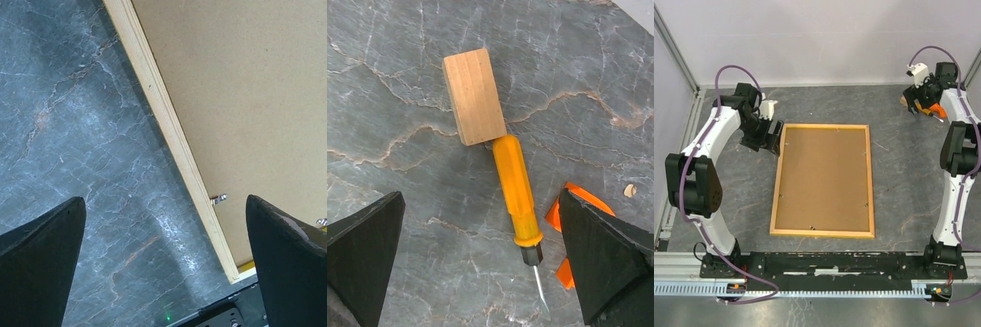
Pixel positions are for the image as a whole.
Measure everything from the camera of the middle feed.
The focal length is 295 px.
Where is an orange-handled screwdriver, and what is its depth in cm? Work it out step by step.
Pixel: (516, 191)
Endpoints: (514, 230), (537, 224)
Apparent size = sqrt((537 - 514)^2 + (230 - 224)^2) = 24 px
True size: about 1.6 cm
Distance from the camera = focal length * true size / apparent size = 295 * 1.6 / 24 = 19.7 cm
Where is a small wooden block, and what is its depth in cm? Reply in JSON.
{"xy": [474, 95], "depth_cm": 16.4}
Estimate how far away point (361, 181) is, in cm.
18.3
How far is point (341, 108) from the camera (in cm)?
17.5
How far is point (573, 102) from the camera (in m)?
0.202
